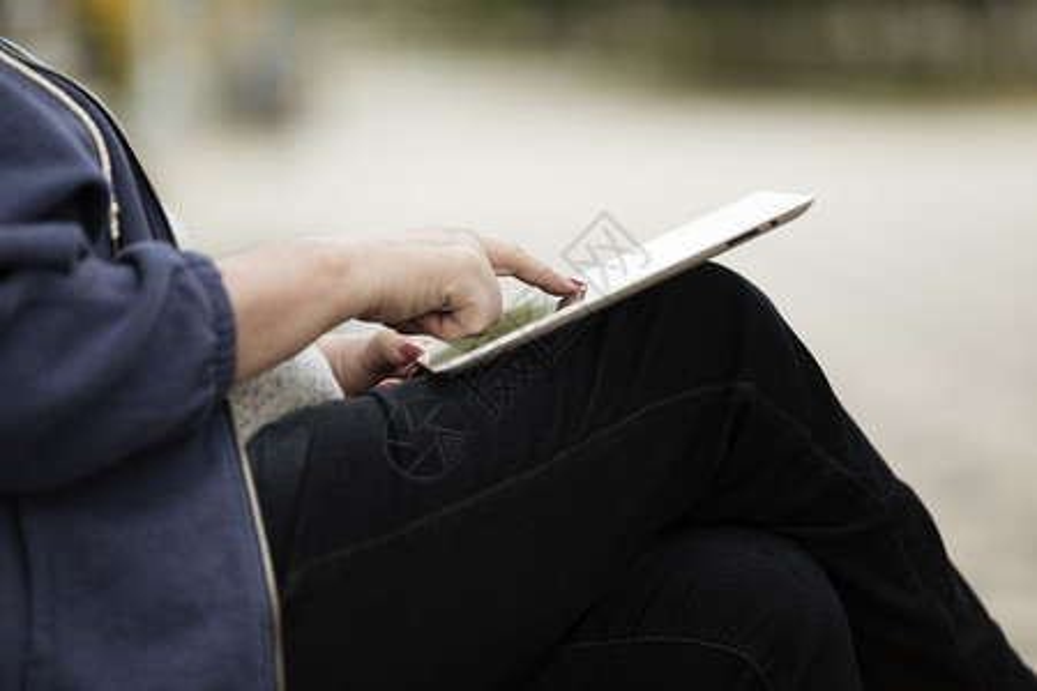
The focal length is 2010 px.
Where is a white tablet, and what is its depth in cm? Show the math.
Position in the image: (623, 275)
Edge pixels: (425, 367), (807, 196)
Size in the image = √((807 - 425)² + (367 - 196)²) = 419 px
Real size ≈ 23.5 cm
Distance from the camera = focal length · real size / size in the image = 2010 · 23.5 / 419 = 112.7 cm
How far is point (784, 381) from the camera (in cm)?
114.9
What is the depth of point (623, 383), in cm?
111.3
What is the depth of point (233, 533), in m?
1.014
